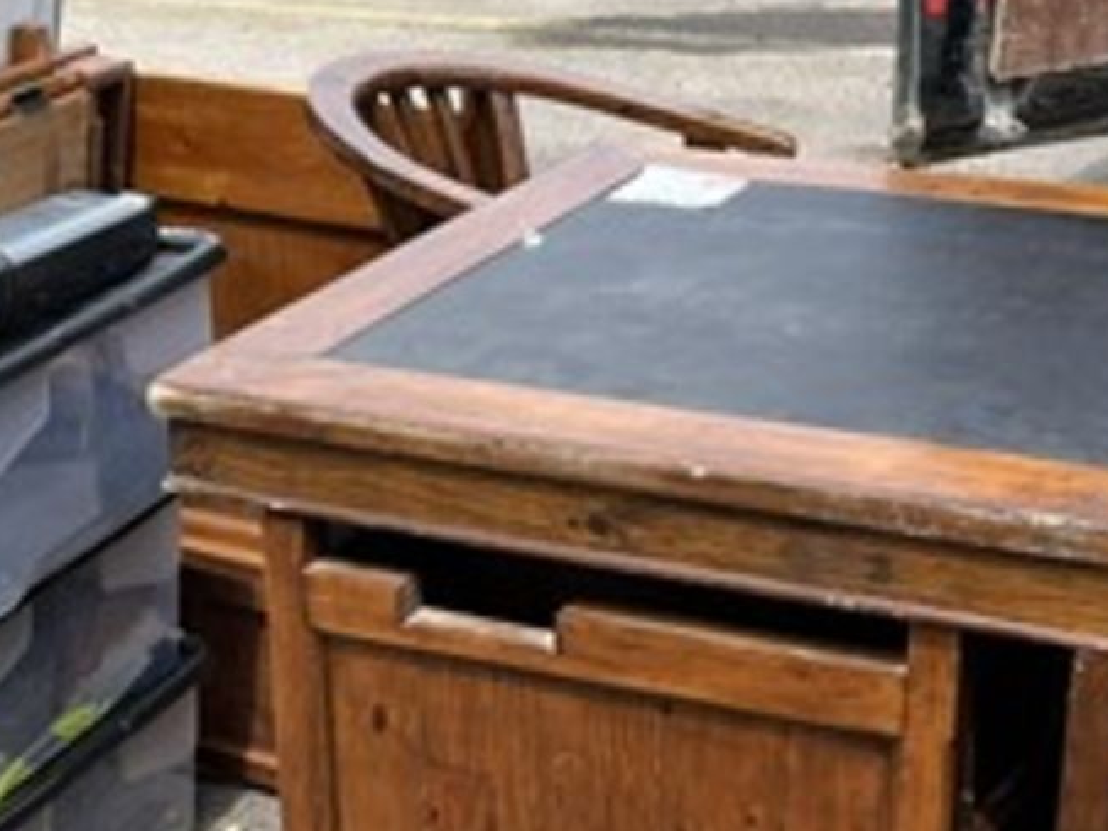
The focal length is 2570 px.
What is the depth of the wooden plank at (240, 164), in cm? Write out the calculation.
Edge pixels: (132, 158), (370, 197)
True size ≈ 34.6 cm
Apparent size = √((370 − 132)² + (197 − 158)²) = 241 px
Distance = focal length × true size ÷ apparent size = 2570 × 34.6 ÷ 241 = 369.0 cm
